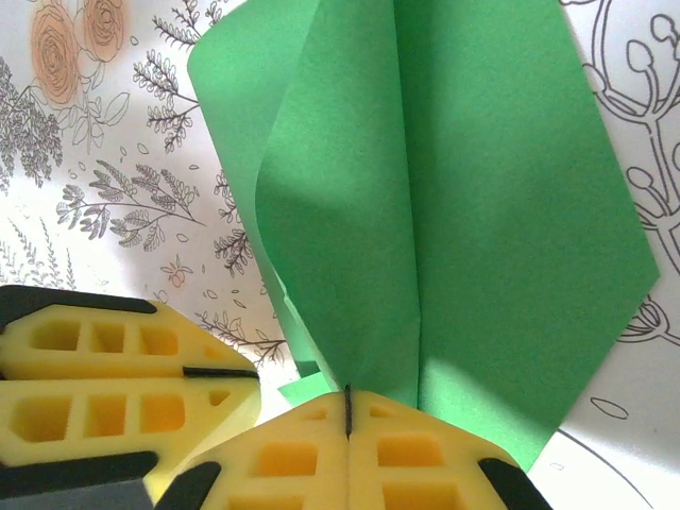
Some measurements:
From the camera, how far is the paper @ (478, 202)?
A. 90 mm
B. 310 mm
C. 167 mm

A.

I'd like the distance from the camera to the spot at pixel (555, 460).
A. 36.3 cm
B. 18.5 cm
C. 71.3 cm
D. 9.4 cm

D.

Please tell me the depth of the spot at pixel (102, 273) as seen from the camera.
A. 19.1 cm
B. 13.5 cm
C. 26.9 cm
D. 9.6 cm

A.

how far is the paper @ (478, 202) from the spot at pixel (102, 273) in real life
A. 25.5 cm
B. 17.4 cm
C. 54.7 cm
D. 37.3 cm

B.

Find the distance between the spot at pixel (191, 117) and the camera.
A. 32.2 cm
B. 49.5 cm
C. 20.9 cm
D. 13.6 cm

D.

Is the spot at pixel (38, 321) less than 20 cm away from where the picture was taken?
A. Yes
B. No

A.

